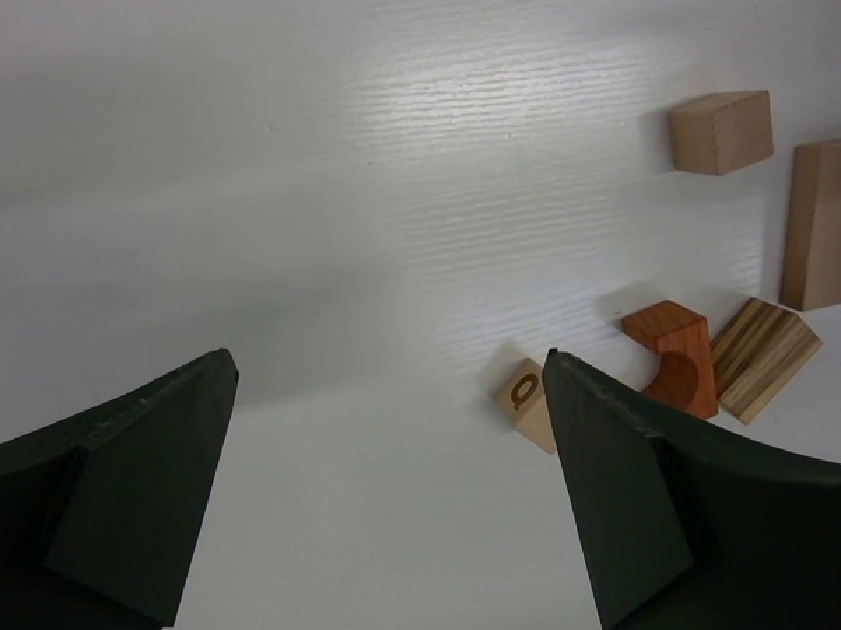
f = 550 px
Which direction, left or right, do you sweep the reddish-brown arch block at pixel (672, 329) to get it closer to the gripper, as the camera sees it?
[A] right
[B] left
B

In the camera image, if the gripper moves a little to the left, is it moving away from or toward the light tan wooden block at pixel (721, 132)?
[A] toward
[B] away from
B

